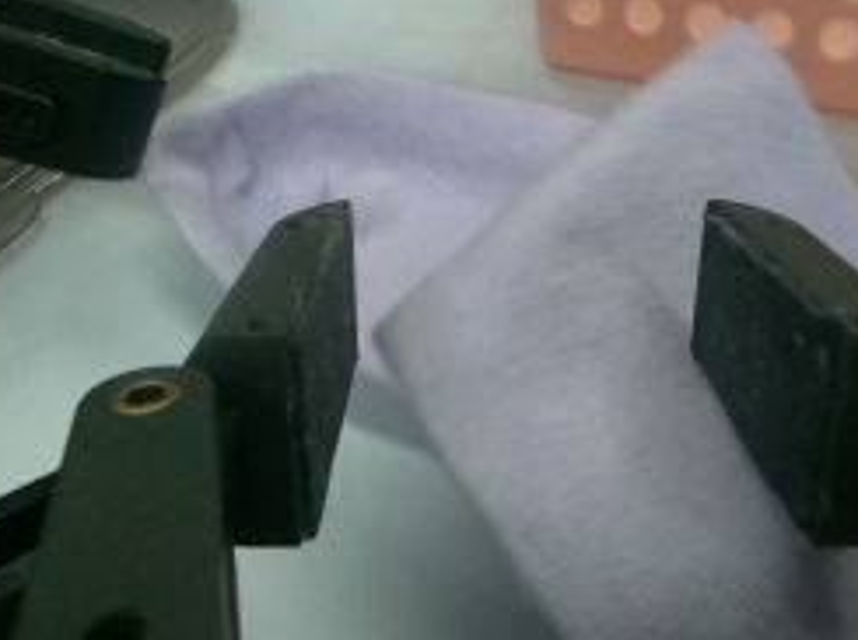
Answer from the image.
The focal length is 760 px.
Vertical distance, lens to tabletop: 12 centimetres
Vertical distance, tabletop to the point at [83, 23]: 4 centimetres
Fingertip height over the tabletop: 4 centimetres
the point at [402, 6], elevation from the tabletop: 0 centimetres
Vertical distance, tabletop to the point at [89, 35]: 4 centimetres
